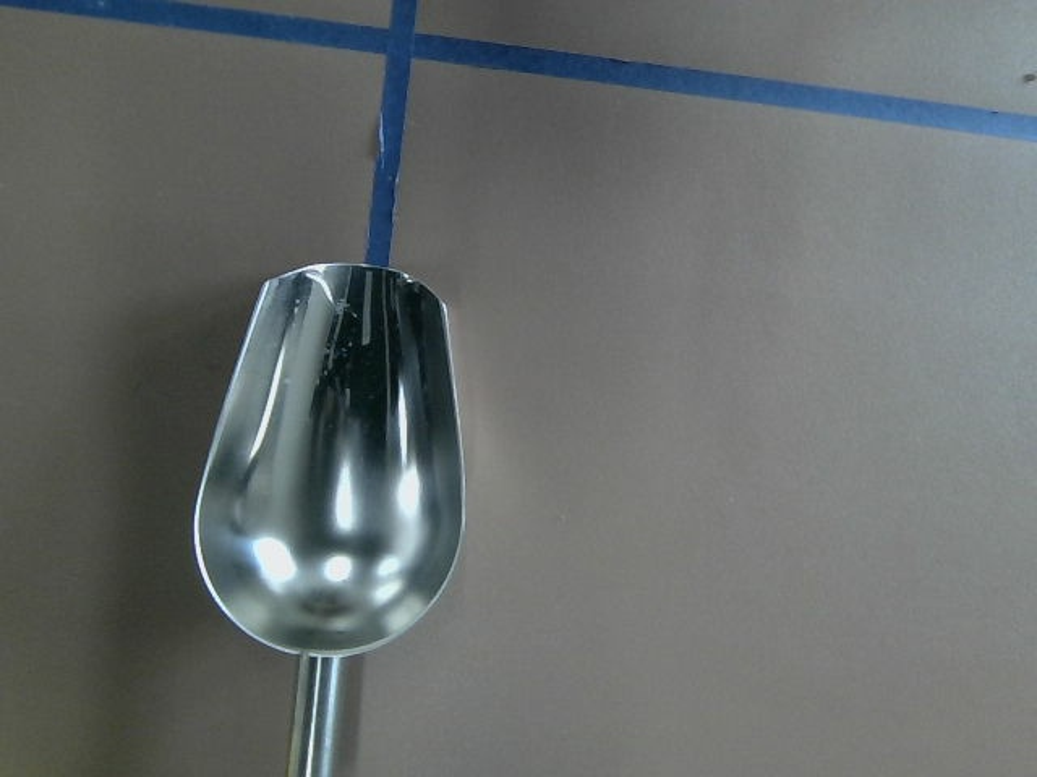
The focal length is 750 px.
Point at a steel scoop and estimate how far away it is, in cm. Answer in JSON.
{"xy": [331, 470], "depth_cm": 28.8}
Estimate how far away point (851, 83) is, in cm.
31.3
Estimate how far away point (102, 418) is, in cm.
31.2
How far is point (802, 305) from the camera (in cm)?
32.1
